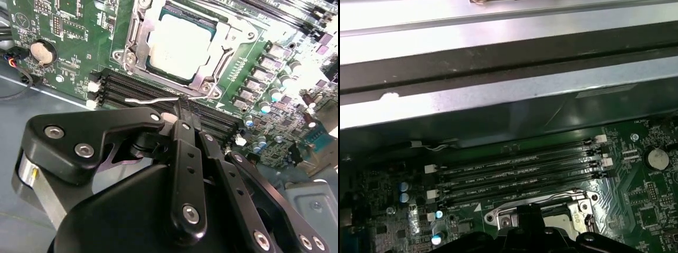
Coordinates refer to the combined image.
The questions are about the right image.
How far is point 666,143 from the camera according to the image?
8.60 inches

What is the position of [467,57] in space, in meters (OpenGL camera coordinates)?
(-0.012, 0.020, -0.068)

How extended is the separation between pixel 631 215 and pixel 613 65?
183mm

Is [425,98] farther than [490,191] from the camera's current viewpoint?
No

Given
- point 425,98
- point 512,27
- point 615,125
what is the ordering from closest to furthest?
point 425,98, point 615,125, point 512,27

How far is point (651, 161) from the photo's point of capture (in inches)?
8.21

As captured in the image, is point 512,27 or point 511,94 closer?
point 511,94

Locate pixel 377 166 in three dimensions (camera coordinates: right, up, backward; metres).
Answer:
(-0.115, -0.035, -0.206)

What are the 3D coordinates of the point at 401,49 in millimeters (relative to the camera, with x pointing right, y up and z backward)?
(-115, 83, -252)

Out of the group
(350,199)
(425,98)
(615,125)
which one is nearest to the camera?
(425,98)

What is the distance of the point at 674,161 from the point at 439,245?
0.226 meters

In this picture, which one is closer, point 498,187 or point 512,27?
point 498,187

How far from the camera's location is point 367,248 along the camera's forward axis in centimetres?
19.2

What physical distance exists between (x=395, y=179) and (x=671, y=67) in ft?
0.696

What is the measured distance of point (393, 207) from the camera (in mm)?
201

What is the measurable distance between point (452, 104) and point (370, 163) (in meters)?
0.174

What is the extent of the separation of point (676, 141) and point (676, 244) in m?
0.093

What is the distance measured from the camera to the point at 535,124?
165 mm

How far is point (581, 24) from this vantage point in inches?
10.29

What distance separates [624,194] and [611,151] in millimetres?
40

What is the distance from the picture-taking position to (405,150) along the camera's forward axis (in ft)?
0.591

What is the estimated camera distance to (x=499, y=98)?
6.7 centimetres

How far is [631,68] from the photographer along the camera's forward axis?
0.070m
